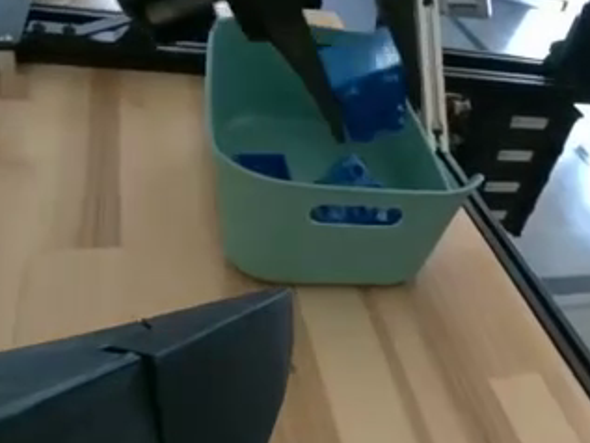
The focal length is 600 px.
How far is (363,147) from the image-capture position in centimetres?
45.1

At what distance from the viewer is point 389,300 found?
0.345m

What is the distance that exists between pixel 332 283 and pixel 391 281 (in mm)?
35

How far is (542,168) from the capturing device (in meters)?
0.665

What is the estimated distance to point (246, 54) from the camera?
0.431 m

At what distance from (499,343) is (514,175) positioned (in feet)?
1.246

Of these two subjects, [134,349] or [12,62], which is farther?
[12,62]

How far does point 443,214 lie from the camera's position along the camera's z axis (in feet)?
1.017

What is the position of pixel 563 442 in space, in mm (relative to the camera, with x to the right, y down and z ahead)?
(133, 110, 282)

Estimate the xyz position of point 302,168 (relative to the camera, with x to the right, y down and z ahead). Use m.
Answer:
(0.007, -0.038, 0.433)

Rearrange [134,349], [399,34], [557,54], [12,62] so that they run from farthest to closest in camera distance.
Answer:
[557,54] → [12,62] → [399,34] → [134,349]

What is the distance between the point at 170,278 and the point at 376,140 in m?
0.191

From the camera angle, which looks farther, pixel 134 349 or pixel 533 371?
pixel 533 371

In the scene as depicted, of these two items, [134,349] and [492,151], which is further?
[492,151]

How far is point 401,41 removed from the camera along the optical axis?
0.268 meters

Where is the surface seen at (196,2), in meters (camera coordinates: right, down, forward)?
(-0.043, -0.099, 0.280)

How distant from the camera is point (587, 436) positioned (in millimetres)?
287

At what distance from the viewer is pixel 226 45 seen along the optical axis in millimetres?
416

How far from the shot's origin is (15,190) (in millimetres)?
374

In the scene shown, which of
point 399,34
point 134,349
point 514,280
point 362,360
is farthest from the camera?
point 514,280

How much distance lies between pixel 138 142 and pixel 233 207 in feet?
0.489

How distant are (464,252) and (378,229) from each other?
4.20 inches

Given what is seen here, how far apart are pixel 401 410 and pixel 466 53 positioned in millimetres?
449
